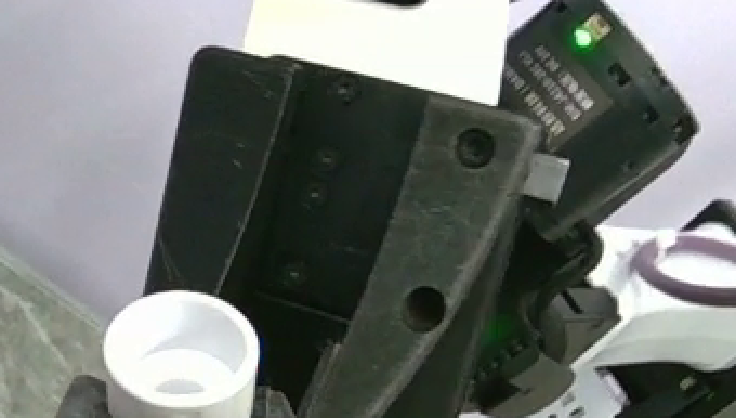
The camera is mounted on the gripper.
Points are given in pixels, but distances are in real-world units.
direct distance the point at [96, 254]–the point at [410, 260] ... 715 mm
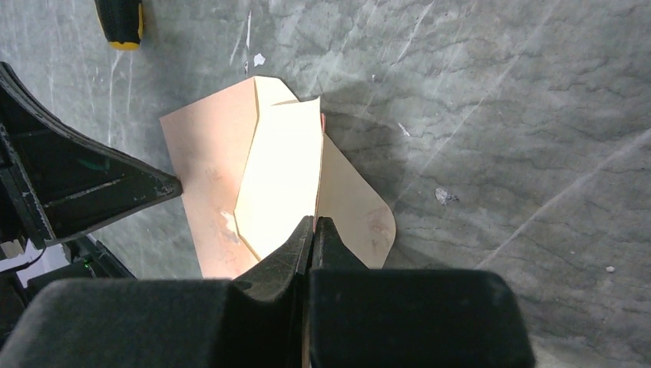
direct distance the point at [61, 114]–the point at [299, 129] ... 364 mm
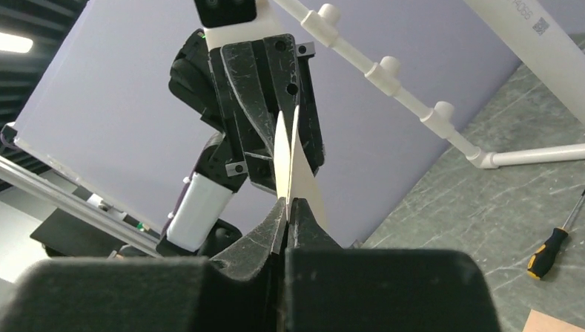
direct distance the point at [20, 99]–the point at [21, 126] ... 3238 mm
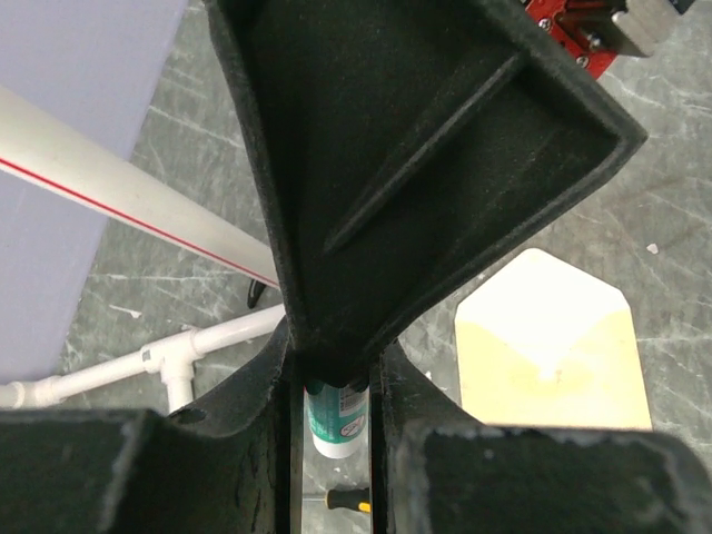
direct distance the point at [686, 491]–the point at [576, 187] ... 54 mm
